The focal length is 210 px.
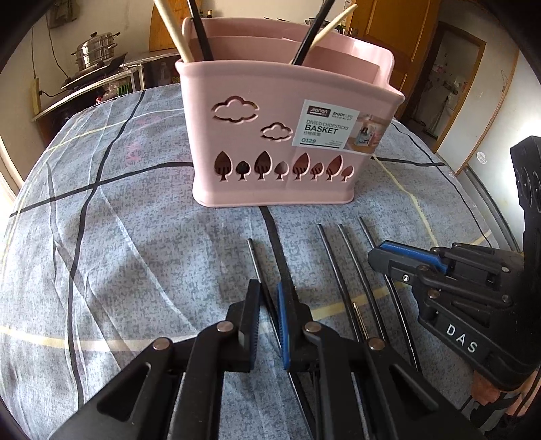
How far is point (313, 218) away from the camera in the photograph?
16.0 cm

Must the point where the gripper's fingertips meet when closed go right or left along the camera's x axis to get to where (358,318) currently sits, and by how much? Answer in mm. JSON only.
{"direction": "right", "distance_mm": 60}

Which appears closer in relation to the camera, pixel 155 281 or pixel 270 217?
pixel 155 281

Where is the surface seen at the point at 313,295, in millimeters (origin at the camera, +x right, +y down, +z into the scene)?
(29, 40, 126)

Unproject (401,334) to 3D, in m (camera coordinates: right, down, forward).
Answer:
(0.097, 0.073, 0.114)

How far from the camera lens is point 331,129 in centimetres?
11.7

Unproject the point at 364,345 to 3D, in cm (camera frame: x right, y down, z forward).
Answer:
(3.8, 4.4, 6.6)

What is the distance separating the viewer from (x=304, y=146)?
0.418ft

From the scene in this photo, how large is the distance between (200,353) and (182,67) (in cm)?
12.6

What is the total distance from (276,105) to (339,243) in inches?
4.18

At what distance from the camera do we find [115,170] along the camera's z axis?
166 mm

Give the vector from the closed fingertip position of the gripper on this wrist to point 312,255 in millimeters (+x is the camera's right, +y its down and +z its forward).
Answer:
(32, -19, 11)

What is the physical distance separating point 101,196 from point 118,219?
0.140ft

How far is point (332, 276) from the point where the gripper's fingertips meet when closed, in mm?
45

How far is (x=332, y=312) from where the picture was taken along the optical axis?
0.397 feet

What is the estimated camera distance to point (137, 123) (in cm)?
22.2

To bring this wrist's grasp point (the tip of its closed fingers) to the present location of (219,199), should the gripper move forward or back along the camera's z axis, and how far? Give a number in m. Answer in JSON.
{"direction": "forward", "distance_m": 0.026}

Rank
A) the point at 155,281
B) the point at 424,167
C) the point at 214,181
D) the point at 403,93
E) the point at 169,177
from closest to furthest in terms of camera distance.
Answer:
the point at 155,281, the point at 214,181, the point at 169,177, the point at 424,167, the point at 403,93

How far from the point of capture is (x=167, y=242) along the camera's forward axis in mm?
132

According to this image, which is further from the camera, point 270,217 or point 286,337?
point 270,217

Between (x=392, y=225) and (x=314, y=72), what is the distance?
0.147m

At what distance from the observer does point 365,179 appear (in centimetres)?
20.2

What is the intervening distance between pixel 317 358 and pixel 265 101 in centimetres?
12.3

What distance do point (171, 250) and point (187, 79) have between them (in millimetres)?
106

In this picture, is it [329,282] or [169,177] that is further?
[169,177]

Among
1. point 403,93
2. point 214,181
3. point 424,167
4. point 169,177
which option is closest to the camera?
point 214,181

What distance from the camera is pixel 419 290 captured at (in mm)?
97
